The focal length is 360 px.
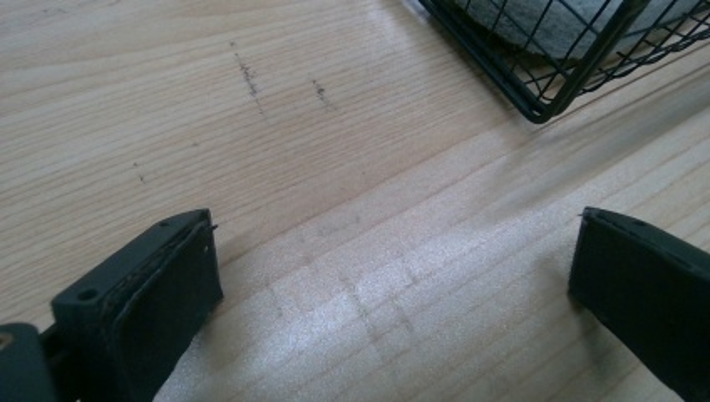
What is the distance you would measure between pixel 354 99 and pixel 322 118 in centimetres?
1.3

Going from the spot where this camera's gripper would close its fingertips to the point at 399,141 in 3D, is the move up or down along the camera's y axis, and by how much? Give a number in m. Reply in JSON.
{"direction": "up", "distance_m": 0.027}

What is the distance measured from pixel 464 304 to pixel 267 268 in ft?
0.18

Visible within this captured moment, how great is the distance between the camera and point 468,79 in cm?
13.1

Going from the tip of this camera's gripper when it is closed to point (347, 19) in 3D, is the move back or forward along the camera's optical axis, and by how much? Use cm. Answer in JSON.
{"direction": "forward", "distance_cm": 3.2}

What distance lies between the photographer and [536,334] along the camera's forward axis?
0.300 ft

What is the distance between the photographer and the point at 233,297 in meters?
0.10

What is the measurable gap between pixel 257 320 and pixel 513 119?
10.2 cm

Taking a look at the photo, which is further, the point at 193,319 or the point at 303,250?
the point at 303,250

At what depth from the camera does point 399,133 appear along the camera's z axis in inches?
4.73

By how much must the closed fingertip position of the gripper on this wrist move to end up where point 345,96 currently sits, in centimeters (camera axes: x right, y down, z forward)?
(-1.3, -4.4, 1.4)

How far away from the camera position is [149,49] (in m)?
0.14

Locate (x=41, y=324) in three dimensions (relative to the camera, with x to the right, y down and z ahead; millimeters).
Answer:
(-81, 32, 93)

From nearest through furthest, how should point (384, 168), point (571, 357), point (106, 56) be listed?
point (571, 357) → point (384, 168) → point (106, 56)

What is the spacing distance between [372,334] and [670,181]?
0.10 meters

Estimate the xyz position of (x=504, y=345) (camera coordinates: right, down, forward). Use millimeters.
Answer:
(37, 36, 90)

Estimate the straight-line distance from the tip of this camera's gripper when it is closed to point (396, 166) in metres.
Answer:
0.02

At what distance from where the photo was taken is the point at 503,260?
3.94 inches

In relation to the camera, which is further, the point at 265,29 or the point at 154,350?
the point at 265,29

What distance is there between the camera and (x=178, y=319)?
6.9cm

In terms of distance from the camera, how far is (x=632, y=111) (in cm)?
12.3

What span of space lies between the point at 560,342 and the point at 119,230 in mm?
124

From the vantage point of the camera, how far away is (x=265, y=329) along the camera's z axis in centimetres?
9.3

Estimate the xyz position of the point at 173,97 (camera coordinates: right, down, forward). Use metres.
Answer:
(-0.064, -0.036, 0.128)

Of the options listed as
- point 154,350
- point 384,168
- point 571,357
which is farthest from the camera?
point 384,168
